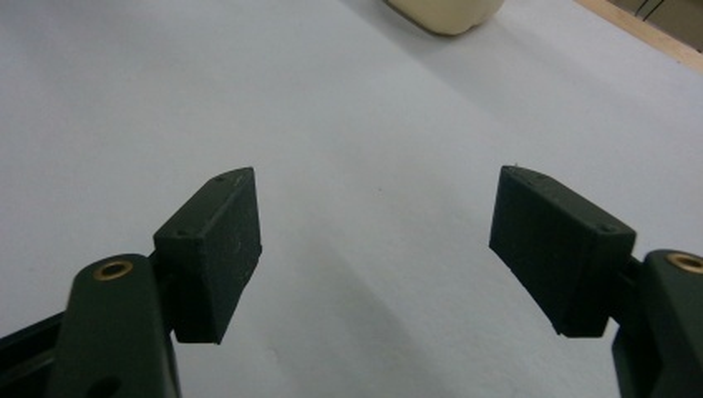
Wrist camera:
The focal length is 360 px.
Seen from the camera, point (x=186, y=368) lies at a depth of 12.2 cm.
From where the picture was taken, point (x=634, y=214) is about 19.9 cm away.
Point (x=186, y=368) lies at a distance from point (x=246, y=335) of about 2.2 cm.
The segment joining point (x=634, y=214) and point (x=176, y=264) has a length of 23.1 cm.
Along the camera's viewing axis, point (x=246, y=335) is 13.1 cm out.
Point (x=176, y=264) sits 7.2 cm from the camera.
